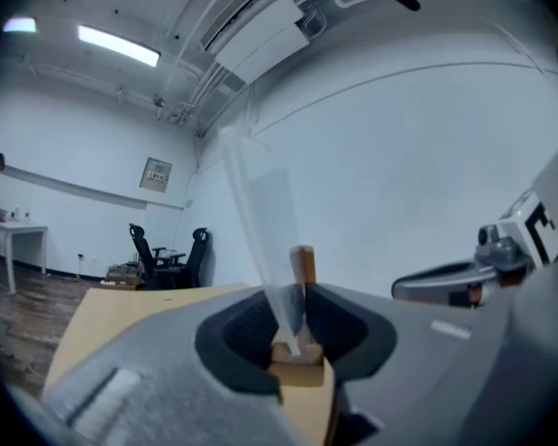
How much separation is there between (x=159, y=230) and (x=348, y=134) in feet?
9.661

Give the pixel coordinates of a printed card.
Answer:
(272, 256)

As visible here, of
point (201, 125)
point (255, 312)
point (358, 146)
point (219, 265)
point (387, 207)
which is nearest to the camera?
point (255, 312)

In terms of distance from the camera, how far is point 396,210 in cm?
51.6

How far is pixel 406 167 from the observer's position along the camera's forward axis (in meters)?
0.492

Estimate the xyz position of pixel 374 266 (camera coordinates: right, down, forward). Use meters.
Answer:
(0.408, 0.194, 0.552)

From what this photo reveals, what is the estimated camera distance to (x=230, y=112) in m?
1.901

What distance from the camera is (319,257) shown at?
73.1cm

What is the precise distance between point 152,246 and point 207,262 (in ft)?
4.598

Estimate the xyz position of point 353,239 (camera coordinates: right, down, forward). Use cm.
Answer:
(34.2, 8.0, 63.1)

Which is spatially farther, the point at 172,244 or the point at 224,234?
the point at 172,244

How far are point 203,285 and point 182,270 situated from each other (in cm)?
41.2

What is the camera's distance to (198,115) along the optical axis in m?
2.052

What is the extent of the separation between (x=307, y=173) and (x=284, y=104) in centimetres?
86.3

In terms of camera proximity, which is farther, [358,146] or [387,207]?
[358,146]

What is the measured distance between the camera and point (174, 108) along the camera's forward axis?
1792 millimetres

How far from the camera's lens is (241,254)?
1.186 metres

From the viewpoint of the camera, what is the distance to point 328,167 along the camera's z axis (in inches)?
29.84
